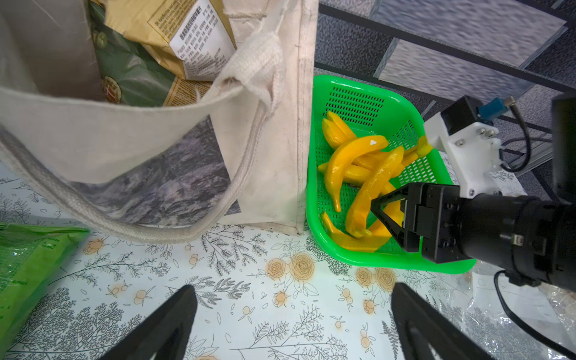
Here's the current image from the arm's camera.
Would the hand remain short of the white label near x=201, y=43 following a 3.9 inches forward move along its axis?

Yep

tell me up or down in the wrist image to point at the bag near x=76, y=145

Up

Tool frame: the white label near x=201, y=43's up/down offset from the tool axis?

Up by 4.3 inches

Quick one: depth of the bag near x=76, y=145?

Approximately 3.3 inches

